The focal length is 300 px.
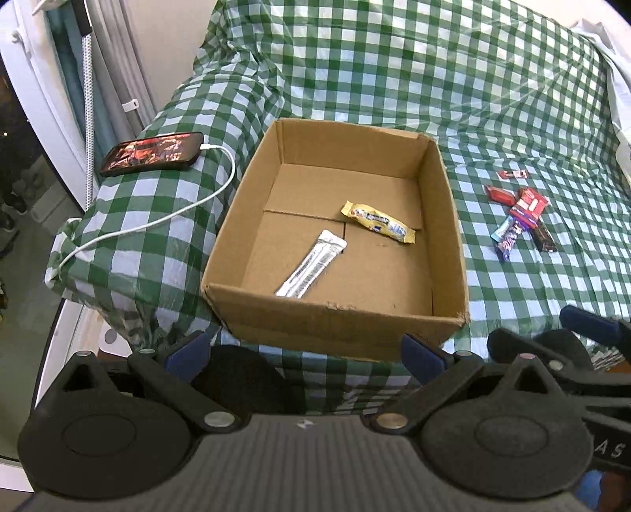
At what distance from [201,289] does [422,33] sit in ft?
2.495

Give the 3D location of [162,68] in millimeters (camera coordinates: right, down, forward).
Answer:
(-522, -702, 788)

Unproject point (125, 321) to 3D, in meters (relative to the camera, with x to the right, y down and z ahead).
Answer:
(-0.228, 0.073, 0.312)

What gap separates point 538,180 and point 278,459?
0.836 m

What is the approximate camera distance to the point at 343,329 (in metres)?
0.307

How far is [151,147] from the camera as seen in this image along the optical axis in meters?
0.370

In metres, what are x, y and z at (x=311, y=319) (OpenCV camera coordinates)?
(0.004, 0.059, 0.302)

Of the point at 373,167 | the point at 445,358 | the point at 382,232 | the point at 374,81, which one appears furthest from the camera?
the point at 374,81

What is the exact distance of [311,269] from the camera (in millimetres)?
403

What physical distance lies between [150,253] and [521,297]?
1.796ft

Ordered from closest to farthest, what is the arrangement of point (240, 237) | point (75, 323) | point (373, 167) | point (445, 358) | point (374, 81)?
1. point (445, 358)
2. point (240, 237)
3. point (373, 167)
4. point (374, 81)
5. point (75, 323)

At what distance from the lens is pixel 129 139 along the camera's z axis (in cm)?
72.9

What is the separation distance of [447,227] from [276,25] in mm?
624

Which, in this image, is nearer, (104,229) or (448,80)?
(104,229)

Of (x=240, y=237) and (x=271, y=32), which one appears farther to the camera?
(x=271, y=32)

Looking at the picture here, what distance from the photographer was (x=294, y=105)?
2.173 feet

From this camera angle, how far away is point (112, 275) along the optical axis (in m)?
0.261

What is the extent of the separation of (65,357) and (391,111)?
1.349 m

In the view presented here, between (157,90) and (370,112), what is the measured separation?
0.786m

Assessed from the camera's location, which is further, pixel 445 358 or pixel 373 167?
pixel 373 167

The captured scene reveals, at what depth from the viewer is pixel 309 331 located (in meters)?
0.326

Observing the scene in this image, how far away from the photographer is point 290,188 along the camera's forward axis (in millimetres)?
509

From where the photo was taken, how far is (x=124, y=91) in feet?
2.046
